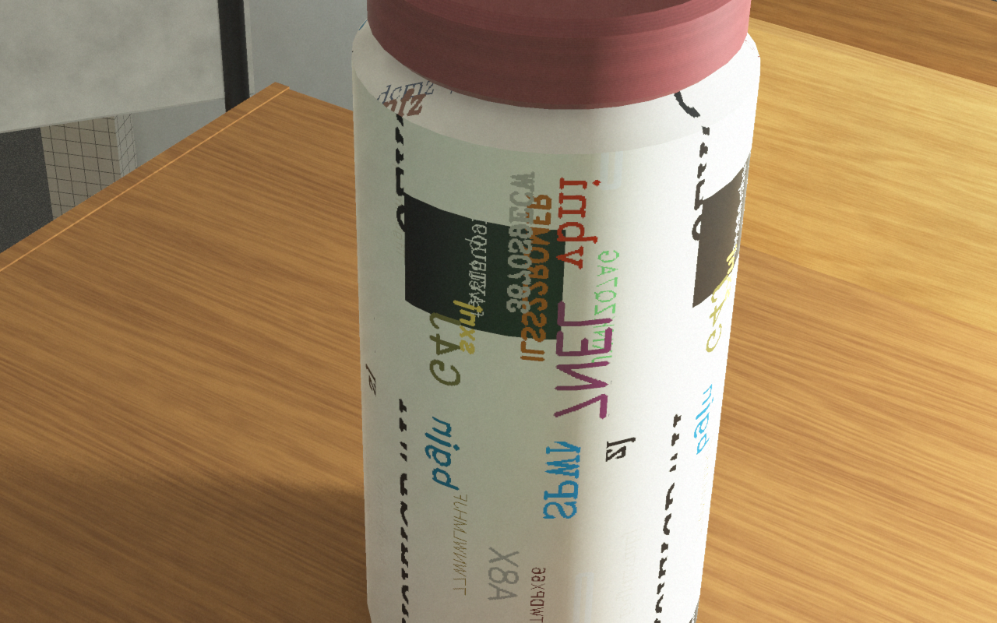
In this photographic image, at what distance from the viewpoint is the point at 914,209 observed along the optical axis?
67.0 cm

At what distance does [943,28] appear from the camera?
0.638 m

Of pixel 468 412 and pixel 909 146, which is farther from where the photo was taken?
pixel 909 146

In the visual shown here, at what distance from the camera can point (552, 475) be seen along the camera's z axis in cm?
31.1

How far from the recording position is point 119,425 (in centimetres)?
42.3

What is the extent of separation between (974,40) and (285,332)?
29.9cm

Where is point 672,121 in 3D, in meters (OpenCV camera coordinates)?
(0.027, -0.029, 0.279)

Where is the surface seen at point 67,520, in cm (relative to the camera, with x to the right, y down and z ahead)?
(-9.3, 4.5, 39.6)

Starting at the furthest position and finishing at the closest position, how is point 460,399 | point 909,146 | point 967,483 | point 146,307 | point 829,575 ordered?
point 909,146 > point 146,307 > point 967,483 > point 829,575 > point 460,399

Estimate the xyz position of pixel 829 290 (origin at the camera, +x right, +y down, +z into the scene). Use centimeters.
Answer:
(8.6, -0.5, 47.4)

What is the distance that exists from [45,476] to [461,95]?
175 mm

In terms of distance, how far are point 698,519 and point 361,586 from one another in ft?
0.261

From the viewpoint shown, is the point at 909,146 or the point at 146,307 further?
the point at 909,146

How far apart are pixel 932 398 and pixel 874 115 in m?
0.243

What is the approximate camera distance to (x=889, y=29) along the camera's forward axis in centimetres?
64.9

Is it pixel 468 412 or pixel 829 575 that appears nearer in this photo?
pixel 468 412

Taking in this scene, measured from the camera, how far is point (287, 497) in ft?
1.324

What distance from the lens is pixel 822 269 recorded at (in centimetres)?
70.6

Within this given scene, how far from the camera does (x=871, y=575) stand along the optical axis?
1.269ft

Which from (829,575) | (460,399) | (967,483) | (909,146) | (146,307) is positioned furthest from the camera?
(909,146)

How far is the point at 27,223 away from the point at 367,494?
110.22 inches

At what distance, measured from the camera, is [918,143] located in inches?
25.82

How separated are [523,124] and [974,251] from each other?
1.394 ft
